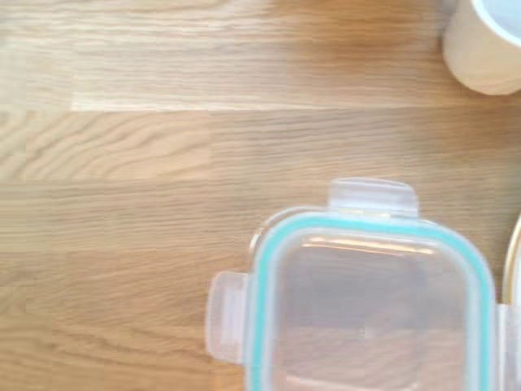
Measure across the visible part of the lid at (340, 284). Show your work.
Physical span ≈ 18.5 cm
Edge pixels: (213, 284), (492, 284)
Apparent span = 492 - 213 = 279 px
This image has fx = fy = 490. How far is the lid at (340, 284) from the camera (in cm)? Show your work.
Distance from the camera = focal length · physical span / apparent span = 490 · 18.5 / 279 = 32.5 cm
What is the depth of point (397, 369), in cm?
32.1
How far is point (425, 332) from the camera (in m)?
0.323
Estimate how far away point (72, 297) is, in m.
0.336
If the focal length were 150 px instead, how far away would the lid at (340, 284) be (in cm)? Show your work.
Distance from the camera = focal length · physical span / apparent span = 150 · 18.5 / 279 = 9.9 cm
